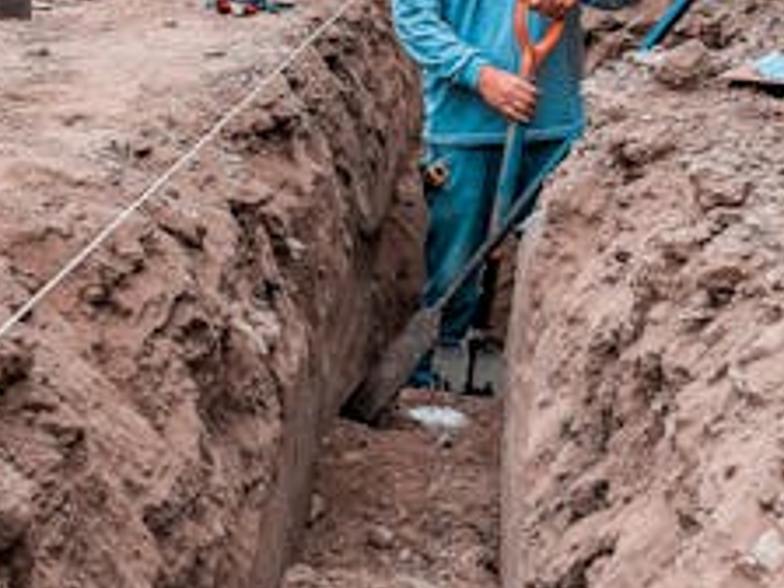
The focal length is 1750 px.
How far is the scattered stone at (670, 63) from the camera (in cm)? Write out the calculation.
Edge pixels: (637, 67), (709, 51)
Physical size ≈ 24.8 cm
Size in the image = √((709 - 637)² + (67 - 51)²) = 74 px
Depth = focal length × physical size / size in the image = 1750 × 24.8 / 74 = 586.5 cm
